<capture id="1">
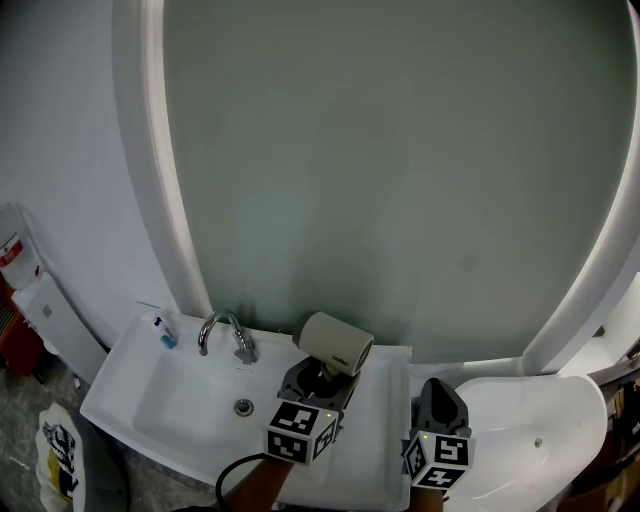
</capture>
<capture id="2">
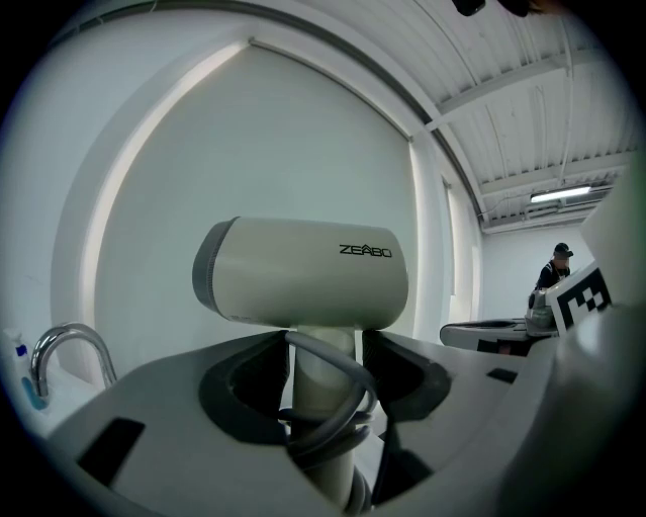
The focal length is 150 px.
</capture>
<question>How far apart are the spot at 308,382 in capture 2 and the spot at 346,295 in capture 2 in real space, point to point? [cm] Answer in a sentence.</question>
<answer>The spot at 346,295 in capture 2 lies at a distance from the spot at 308,382 in capture 2 of about 5.1 centimeters.</answer>
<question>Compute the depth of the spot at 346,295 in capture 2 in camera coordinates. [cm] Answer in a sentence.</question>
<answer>The distance from the camera to the spot at 346,295 in capture 2 is 6.9 centimeters.</answer>
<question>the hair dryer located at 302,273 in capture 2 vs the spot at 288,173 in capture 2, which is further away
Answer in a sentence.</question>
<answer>Of the hair dryer located at 302,273 in capture 2 and the spot at 288,173 in capture 2, the more remote from the camera is the spot at 288,173 in capture 2.</answer>
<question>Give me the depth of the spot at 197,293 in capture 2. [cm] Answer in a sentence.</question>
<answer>In camera coordinates, the spot at 197,293 in capture 2 has a depth of 7.3 centimeters.</answer>
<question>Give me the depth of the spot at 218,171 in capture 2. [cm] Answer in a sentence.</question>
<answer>The photo places the spot at 218,171 in capture 2 at a depth of 36.2 centimeters.</answer>
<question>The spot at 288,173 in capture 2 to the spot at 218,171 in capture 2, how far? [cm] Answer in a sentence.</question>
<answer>Measured point to point, the spot at 288,173 in capture 2 and the spot at 218,171 in capture 2 are 22.8 centimeters apart.</answer>
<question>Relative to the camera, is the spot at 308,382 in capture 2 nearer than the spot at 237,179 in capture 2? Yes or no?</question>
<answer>Yes.</answer>
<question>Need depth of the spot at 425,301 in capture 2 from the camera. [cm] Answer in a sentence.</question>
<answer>The range from the camera to the spot at 425,301 in capture 2 is 88.5 centimeters.</answer>
